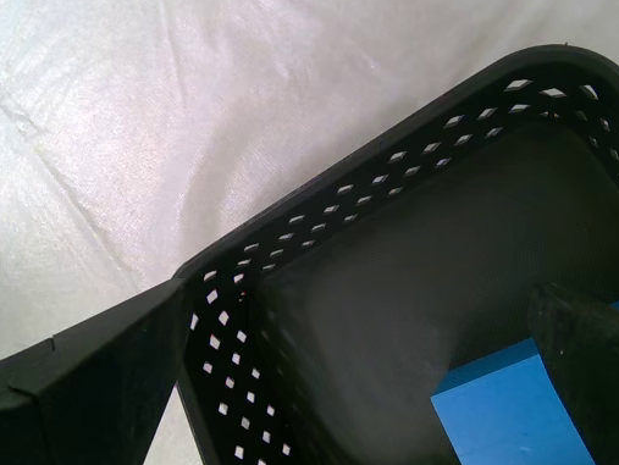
As far as I can tell, the surface at (50, 253) is 31.4 cm from the camera.
Along the camera's viewing axis, the surface at (424, 151) is 18.4 cm out.
The surface at (425, 115) appears at a camera distance of 16.0 cm.
From the camera's viewpoint, the closer of the surface at (14, 309) and the surface at (530, 367) is the surface at (530, 367).
